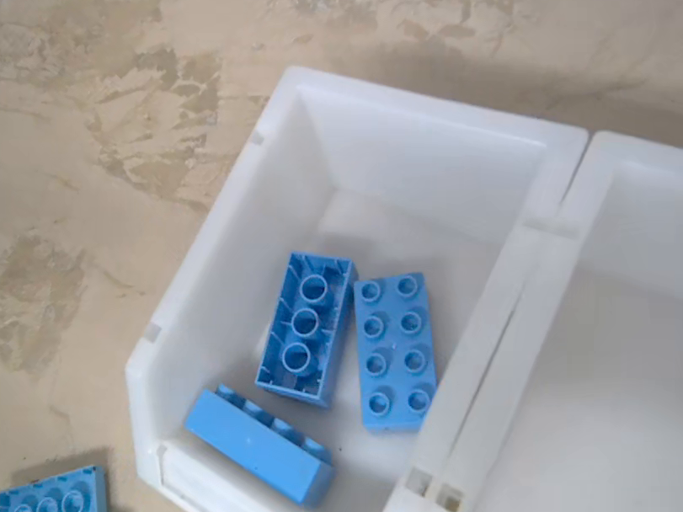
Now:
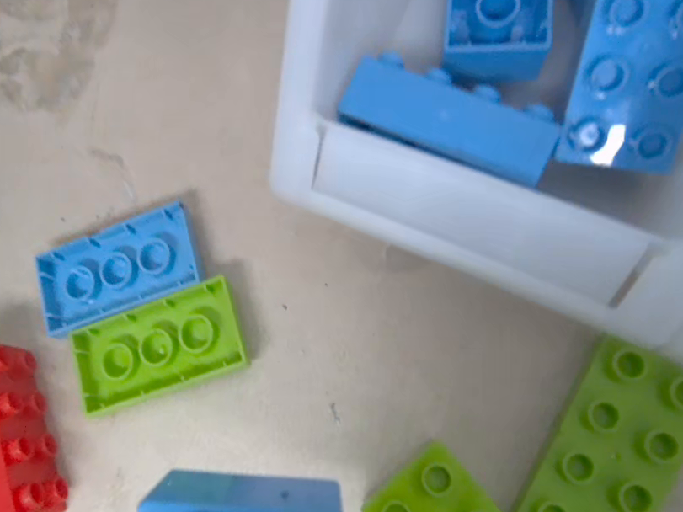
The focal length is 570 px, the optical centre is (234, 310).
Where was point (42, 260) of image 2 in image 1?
[1, 495]
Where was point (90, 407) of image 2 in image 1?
out of view
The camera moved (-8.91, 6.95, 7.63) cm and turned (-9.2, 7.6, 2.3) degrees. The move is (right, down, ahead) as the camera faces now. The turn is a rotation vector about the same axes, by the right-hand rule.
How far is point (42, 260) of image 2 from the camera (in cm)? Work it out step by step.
Same point in image 1: (1, 495)
Lens distortion: small, but non-square pixels can throw off triangulation
Depth by eye ≈ 22.7 cm
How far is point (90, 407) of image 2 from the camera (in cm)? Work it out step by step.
Same point in image 1: out of view, so can't triangulate
Depth by eye ≈ 21.0 cm
